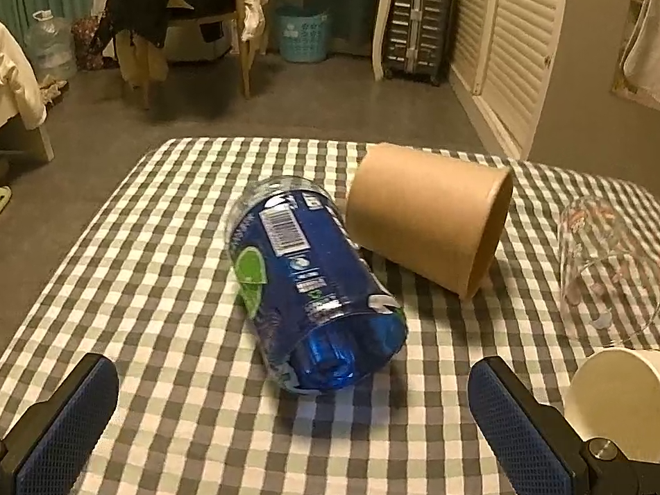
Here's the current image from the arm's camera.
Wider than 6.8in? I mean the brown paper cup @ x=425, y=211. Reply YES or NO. NO.
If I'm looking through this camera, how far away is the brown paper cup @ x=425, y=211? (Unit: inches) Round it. 9in.
